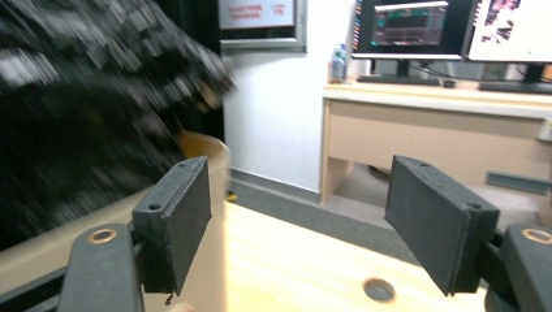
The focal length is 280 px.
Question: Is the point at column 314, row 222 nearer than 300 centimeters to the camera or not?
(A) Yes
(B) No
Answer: (A)

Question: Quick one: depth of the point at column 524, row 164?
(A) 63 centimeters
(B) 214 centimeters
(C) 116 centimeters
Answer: (C)

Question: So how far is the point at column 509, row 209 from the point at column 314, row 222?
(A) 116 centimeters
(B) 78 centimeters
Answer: (A)

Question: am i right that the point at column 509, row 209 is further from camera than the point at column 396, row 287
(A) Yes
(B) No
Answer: (A)

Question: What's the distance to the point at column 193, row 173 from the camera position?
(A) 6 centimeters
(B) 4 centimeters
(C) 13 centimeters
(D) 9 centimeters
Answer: (D)

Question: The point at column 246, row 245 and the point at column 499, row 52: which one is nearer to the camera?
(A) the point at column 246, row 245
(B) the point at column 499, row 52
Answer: (A)

